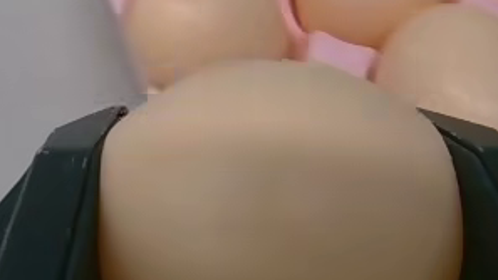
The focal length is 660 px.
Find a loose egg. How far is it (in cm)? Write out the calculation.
Position in the image: (280, 217)
Endpoints: (101, 217), (460, 217)
Span in the image = 460 - 101 = 359 px
Physical span: about 4.2 cm
Depth = focal length * physical span / span in the image = 660 * 4.2 / 359 = 7.7 cm
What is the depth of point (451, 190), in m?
0.078
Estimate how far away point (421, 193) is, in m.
0.075
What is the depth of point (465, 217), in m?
0.078
